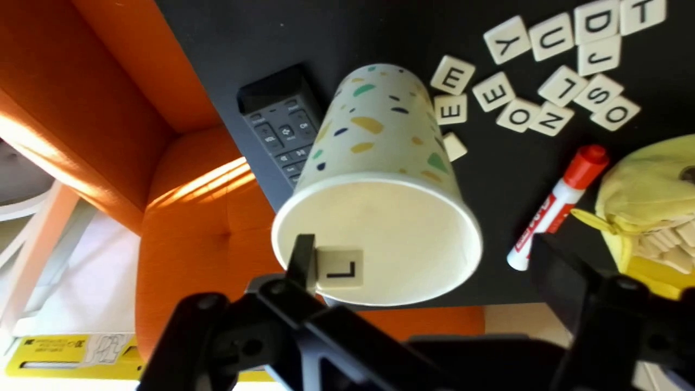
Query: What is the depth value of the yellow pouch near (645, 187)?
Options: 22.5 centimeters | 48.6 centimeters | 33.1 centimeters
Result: 22.5 centimeters
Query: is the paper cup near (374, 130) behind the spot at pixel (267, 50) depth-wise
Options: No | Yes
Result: No
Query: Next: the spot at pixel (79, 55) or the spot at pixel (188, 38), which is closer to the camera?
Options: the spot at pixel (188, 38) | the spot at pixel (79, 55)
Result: the spot at pixel (188, 38)
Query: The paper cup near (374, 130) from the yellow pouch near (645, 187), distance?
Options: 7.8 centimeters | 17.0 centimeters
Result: 17.0 centimeters
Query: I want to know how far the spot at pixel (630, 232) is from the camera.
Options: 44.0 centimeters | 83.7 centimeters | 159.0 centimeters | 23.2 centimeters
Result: 23.2 centimeters
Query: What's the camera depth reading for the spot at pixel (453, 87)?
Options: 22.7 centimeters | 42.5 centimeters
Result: 22.7 centimeters
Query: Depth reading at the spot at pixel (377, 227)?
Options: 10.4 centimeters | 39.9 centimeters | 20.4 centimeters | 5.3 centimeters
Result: 20.4 centimeters
